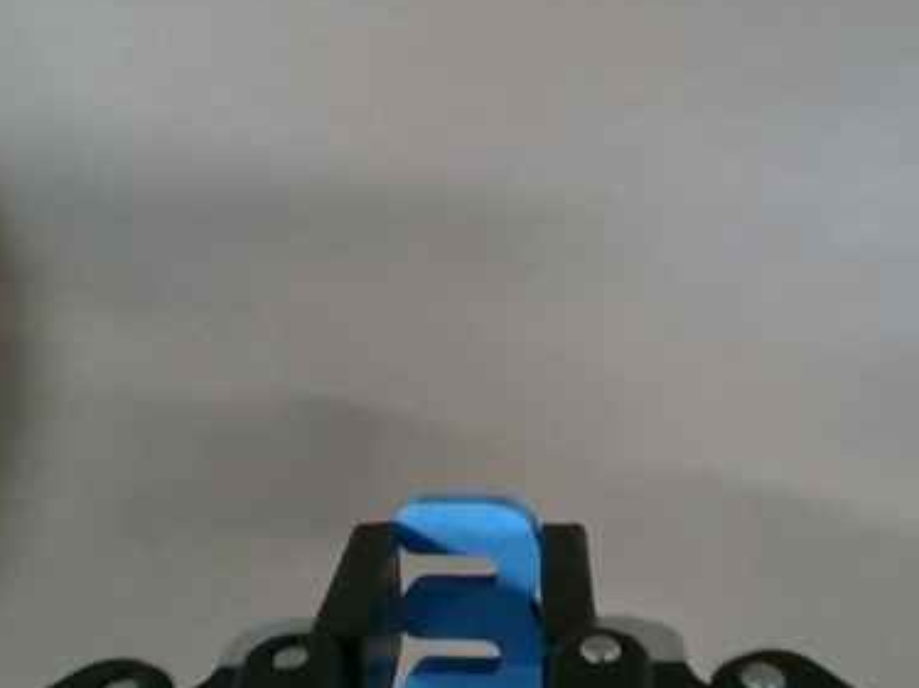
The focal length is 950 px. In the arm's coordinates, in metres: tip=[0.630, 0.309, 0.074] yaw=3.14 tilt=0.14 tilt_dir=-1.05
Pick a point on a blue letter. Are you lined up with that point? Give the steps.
Blue letter: pixel (470, 615)
Spot straight below the gripper: (468, 573)
Gap right in the image: about 0.003 m
Gap up in the image: about 0.000 m
Image right, in the arm's axes = (cos(yaw), sin(yaw)) = (cos(3.14), sin(3.14)) = (-1.000, 0.002)
Image up, in the arm's axes = (-sin(yaw), cos(yaw)) = (-0.002, -1.000)
Move = gap right * image right + gap up * image up = 0.003 * (-1.000, 0.002) + 0.000 * (-0.002, -1.000) = (-0.003, 0.000) m
Goal = tip + move = (0.630, 0.309) + (-0.003, 0.000) = (0.627, 0.309) m
Distance to move = sqrt((-0.003)^2 + 0.000^2) = 0.003 m
Lined up (within 0.02 m)? 0.003 < 0.02, so yes
